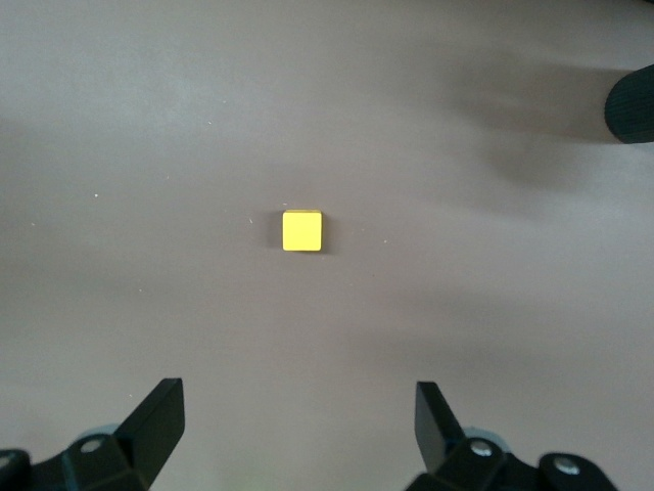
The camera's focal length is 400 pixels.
the spot at pixel (207, 183) camera depth: 55.2 centimeters
distance from camera to the spot at pixel (112, 186): 55.1 centimeters
the spot at pixel (97, 88) distance from viewpoint: 52.8 centimeters
distance from the spot at pixel (112, 186) to the spot at pixel (97, 88): 13.1 centimeters
distance camera to the spot at pixel (267, 328): 59.1 centimeters
